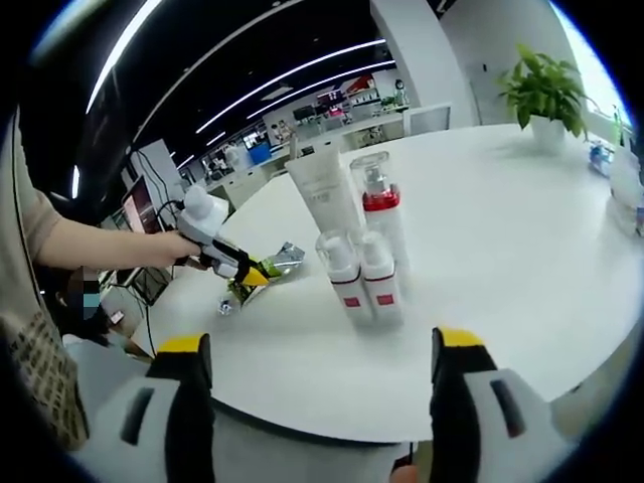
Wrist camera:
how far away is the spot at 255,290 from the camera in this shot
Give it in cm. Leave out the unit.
37
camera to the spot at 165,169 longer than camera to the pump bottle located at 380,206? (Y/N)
Y
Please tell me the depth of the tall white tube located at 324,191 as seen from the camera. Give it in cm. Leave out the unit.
21
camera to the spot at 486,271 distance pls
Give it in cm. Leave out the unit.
21
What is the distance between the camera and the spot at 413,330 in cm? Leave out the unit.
20
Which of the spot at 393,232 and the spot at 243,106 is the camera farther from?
spot at 243,106
